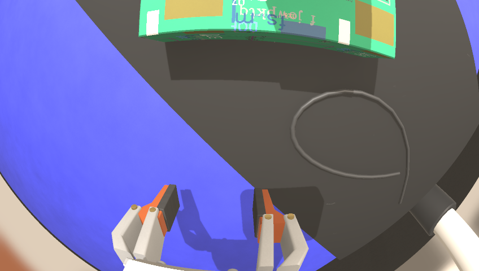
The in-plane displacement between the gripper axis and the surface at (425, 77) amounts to 9 inches to the right and 5 inches up.
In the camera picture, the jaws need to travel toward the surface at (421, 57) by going up.
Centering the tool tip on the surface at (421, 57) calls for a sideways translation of 8 inches to the right.
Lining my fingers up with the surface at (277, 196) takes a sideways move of 2 inches to the right.
